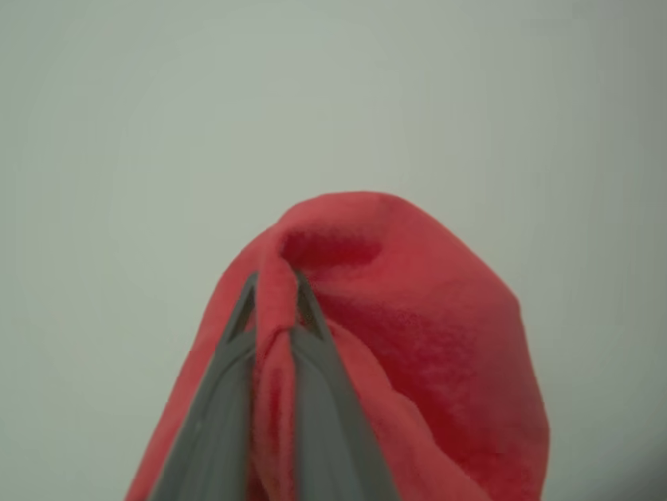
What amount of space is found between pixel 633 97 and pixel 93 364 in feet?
2.39

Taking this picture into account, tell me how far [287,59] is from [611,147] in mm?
439

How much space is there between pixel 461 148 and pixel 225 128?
0.27 meters

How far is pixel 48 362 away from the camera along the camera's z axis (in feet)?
1.00

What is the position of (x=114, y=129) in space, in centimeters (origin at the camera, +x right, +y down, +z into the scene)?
(-19.9, -11.2, 33.1)

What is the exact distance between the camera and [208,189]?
0.36m

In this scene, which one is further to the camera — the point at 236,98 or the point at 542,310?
the point at 542,310

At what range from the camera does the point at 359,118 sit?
0.42 meters

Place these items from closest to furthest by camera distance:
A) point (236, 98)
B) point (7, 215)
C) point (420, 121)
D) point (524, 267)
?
point (7, 215), point (236, 98), point (420, 121), point (524, 267)

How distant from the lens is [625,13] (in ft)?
1.81

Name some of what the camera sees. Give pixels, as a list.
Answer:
- red garment (433, 344)

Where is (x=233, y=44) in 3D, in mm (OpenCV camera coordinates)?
(-99, -207, 386)

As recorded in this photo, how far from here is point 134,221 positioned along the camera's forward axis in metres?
0.34

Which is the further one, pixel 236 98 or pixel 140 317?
pixel 236 98

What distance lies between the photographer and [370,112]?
42.9 cm

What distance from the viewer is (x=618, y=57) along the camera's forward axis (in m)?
0.56

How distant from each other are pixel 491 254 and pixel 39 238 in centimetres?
48.0

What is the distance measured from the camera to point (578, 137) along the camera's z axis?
0.54 metres
